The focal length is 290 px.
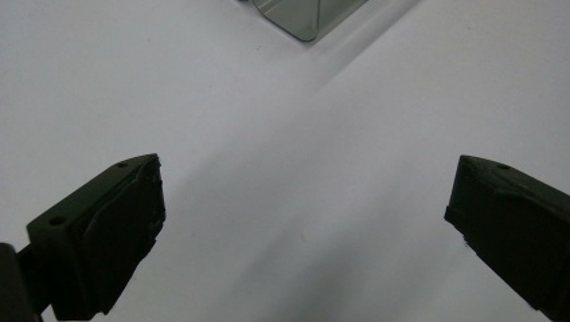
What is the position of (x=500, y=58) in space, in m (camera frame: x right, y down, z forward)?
(0.131, -0.063, 0.176)

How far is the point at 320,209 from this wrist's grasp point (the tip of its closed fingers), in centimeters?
3.8

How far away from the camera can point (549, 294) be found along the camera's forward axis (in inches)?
2.52

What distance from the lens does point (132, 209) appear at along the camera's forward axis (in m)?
0.074

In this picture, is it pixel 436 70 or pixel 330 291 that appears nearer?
pixel 330 291

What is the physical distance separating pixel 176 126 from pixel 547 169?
20.0 cm

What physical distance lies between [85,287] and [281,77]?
5.88 inches

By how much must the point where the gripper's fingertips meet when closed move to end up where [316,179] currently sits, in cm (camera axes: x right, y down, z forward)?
(0.7, 0.2, 3.9)

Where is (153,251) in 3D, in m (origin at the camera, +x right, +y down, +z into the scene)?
(-0.064, 0.044, 0.143)

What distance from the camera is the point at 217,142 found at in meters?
0.165

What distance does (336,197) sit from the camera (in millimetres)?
148

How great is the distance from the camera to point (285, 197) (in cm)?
15.0

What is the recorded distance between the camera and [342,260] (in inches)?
5.35

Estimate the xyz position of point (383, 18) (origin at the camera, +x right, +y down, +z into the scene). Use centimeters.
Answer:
(6.7, -9.7, 19.6)

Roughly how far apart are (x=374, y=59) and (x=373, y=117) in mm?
42

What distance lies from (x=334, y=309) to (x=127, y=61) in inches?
7.70

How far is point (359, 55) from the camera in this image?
0.604 feet

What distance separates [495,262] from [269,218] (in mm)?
94

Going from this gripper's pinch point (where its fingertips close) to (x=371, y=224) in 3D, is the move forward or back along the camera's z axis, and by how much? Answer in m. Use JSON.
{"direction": "forward", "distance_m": 0.028}

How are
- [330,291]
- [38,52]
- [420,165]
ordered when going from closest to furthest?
1. [330,291]
2. [420,165]
3. [38,52]

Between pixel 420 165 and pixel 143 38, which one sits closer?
pixel 420 165

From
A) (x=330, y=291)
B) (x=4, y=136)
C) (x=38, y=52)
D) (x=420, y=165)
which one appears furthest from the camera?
(x=38, y=52)

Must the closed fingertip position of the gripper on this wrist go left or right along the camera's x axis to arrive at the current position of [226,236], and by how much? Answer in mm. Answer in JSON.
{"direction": "left", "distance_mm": 38}

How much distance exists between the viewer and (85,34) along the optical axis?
0.207 m

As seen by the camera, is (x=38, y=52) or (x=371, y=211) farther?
(x=38, y=52)

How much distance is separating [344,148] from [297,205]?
41 mm

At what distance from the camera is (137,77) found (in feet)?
0.617
